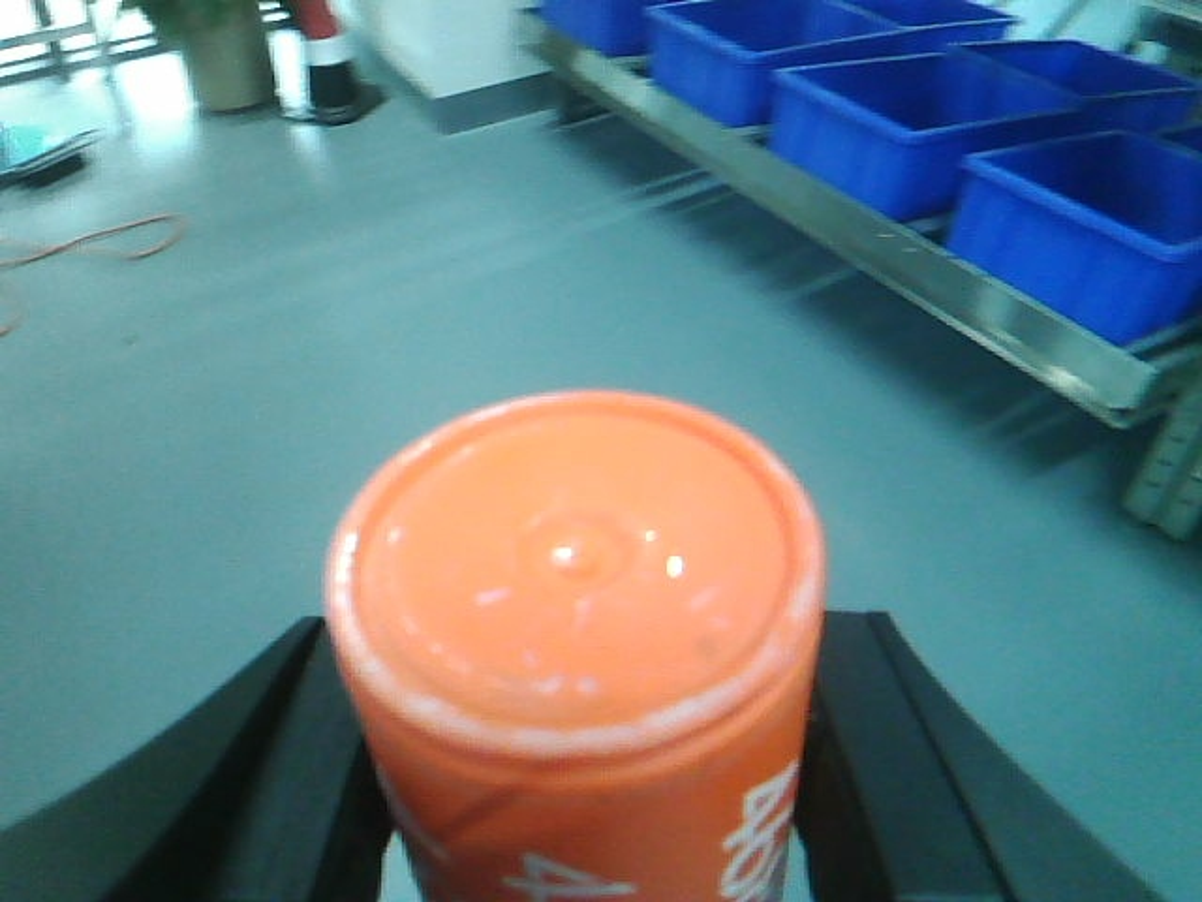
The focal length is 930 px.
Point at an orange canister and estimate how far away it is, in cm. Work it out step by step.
Position in the image: (573, 566)
Edges: (335, 646), (819, 646)
Size in pixels = 819 - 335 = 484 px
True size ≈ 4.8 cm
Depth = focal length × true size / size in pixels = 930 × 4.8 / 484 = 9.2 cm
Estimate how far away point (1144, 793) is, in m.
1.223
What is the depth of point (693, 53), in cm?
189.1
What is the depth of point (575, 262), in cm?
215.2
